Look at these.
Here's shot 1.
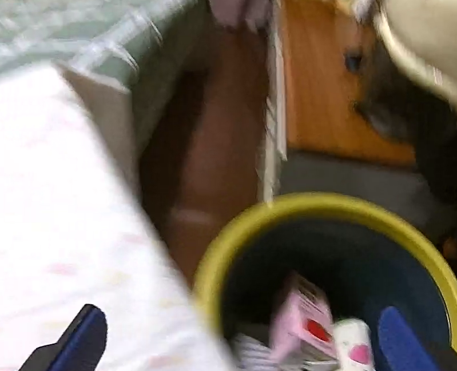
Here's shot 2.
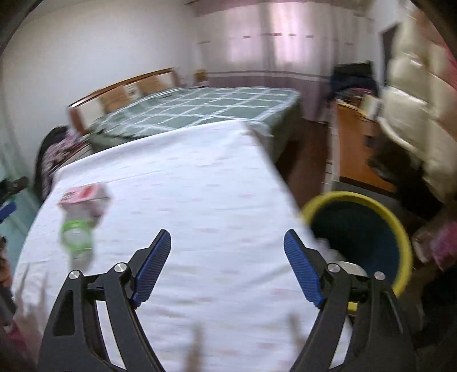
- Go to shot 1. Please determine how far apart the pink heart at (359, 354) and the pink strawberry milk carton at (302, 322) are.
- The pink strawberry milk carton at (302, 322) lies at a distance from the pink heart at (359, 354) of about 6.5 cm.
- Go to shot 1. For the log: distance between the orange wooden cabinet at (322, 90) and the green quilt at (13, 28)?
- The distance from the orange wooden cabinet at (322, 90) to the green quilt at (13, 28) is 118.3 cm.
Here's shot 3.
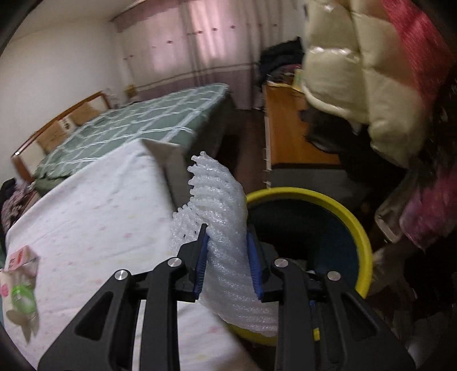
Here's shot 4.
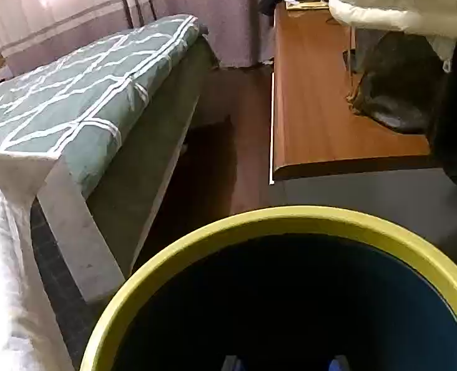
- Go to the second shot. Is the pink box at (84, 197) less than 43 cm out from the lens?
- yes
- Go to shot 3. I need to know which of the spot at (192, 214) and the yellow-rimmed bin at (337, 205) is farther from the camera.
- Between the spot at (192, 214) and the yellow-rimmed bin at (337, 205), the more distant from the lens is the yellow-rimmed bin at (337, 205).
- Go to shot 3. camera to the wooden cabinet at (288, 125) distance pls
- The wooden cabinet at (288, 125) has a depth from the camera of 76.1 cm.
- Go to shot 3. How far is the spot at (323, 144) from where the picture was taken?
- The z-distance from the camera to the spot at (323, 144) is 55.5 cm.
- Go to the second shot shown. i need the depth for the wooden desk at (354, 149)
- The depth of the wooden desk at (354, 149) is 68.0 cm.
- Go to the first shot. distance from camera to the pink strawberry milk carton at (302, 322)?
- From where the picture was taken, the pink strawberry milk carton at (302, 322) is about 30.2 cm away.
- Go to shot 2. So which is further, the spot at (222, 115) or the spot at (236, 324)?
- Of the spot at (222, 115) and the spot at (236, 324), the camera is farther from the spot at (222, 115).
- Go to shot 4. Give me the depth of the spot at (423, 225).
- The distance between the lens and the spot at (423, 225) is 57.4 cm.
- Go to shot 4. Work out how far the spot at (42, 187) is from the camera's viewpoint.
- The camera is separated from the spot at (42, 187) by 44.6 cm.
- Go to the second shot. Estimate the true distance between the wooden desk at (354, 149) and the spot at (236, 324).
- The segment joining the wooden desk at (354, 149) and the spot at (236, 324) has a length of 88.7 cm.
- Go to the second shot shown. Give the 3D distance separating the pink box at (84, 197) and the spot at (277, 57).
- The Euclidean distance from the pink box at (84, 197) to the spot at (277, 57) measures 310.1 cm.
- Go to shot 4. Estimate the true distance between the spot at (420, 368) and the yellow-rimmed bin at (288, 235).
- The spot at (420, 368) and the yellow-rimmed bin at (288, 235) sit about 13.6 cm from each other.
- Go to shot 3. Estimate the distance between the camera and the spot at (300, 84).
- Seen from the camera, the spot at (300, 84) lies at a depth of 122.7 cm.
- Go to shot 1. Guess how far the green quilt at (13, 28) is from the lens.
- The camera sees the green quilt at (13, 28) at a depth of 110.0 cm.
